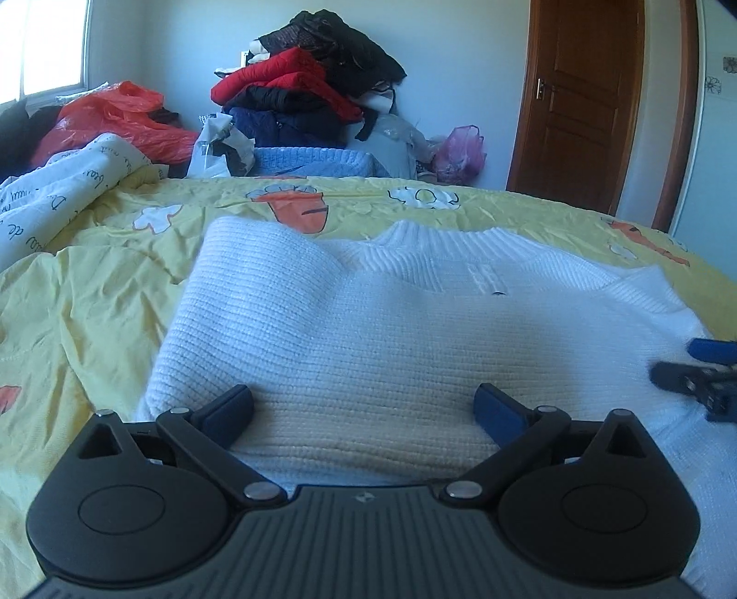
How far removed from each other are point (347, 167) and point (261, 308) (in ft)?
1.562

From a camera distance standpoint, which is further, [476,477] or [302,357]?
[302,357]

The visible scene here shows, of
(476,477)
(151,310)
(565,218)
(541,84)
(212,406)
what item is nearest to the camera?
(476,477)

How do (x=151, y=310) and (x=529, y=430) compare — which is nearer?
(x=529, y=430)

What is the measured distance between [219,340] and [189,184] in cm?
41.2

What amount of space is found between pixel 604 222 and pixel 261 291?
57.6 cm

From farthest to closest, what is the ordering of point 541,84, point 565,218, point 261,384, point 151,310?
1. point 541,84
2. point 565,218
3. point 151,310
4. point 261,384

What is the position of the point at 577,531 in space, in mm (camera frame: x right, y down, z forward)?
(38, 39, 41)

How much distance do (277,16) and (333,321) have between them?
2260mm

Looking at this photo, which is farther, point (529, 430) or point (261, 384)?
point (261, 384)

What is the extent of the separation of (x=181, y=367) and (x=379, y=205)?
0.306 m

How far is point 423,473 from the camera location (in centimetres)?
11.0

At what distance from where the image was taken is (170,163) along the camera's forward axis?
547mm

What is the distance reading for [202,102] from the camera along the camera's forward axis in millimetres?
1826

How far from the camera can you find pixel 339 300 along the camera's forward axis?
0.193m

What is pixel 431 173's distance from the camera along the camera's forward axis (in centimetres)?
169.8

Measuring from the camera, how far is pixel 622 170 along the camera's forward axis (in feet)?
5.622

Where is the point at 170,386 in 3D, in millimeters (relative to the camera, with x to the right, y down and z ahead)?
(-80, 34, 124)

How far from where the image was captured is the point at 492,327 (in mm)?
187

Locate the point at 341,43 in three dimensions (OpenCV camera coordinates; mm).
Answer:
(-104, -1243, 1279)

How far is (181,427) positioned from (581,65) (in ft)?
8.078

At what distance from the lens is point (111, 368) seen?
0.492ft

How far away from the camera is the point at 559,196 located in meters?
1.928
